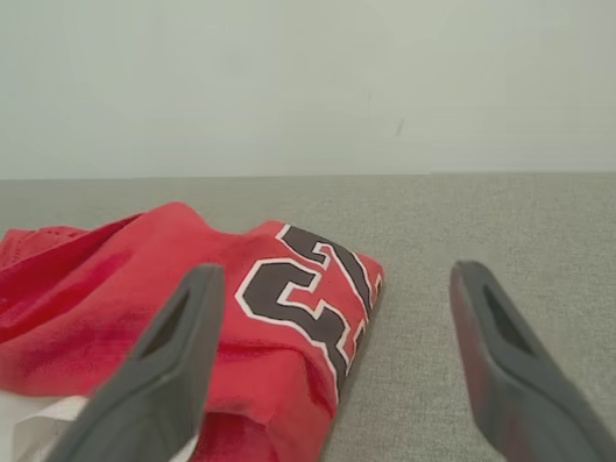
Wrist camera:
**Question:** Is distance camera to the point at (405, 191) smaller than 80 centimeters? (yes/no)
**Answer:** yes

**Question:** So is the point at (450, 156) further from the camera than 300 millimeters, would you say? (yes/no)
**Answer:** yes

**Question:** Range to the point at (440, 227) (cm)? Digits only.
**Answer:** 38.6

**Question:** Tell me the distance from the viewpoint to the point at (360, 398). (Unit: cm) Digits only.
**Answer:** 25.4

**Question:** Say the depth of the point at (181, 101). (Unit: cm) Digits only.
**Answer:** 72.8

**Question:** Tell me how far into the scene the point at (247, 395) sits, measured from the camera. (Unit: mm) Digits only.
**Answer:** 204

